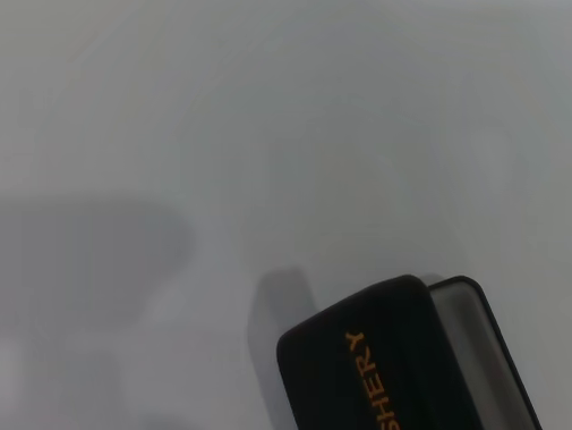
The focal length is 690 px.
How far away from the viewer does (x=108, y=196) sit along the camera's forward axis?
0.853ft

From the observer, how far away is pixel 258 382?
0.819ft

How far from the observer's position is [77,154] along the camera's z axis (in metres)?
0.26

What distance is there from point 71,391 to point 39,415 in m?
0.01

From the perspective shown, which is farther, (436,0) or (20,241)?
(436,0)

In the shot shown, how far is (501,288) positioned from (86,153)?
6.59 inches

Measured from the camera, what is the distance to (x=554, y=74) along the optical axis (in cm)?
30.0

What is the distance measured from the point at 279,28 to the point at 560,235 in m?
0.14

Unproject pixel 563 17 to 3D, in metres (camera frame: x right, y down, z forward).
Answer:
(0.123, -0.087, 0.308)

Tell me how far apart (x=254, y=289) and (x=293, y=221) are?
1.21 inches

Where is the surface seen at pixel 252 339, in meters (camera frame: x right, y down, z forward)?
(-0.012, 0.046, 0.253)

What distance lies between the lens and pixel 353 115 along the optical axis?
11.10 inches

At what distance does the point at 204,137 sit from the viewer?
0.890 ft

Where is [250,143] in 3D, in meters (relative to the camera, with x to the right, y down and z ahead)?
(-0.014, -0.028, 0.273)

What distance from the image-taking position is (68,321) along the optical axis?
0.25m

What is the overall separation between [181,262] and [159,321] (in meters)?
0.02

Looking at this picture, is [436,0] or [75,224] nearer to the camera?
[75,224]

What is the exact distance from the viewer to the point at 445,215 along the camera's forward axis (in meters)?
0.28

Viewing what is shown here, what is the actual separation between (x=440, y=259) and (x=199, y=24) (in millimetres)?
136

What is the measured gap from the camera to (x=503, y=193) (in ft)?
0.92
